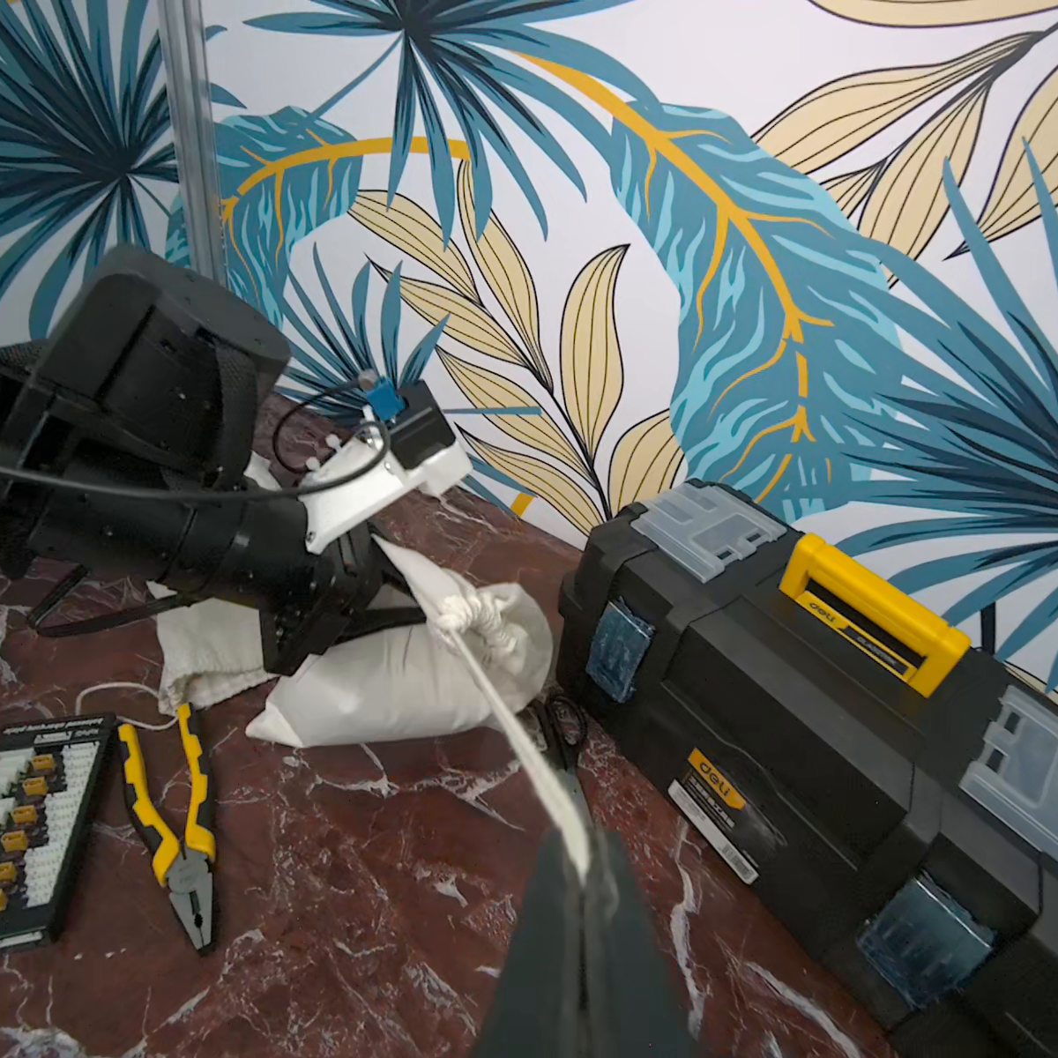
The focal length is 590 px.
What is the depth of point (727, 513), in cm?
54.1
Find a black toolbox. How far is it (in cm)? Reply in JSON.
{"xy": [936, 824], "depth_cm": 34.6}
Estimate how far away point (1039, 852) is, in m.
0.334
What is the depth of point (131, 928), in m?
0.368
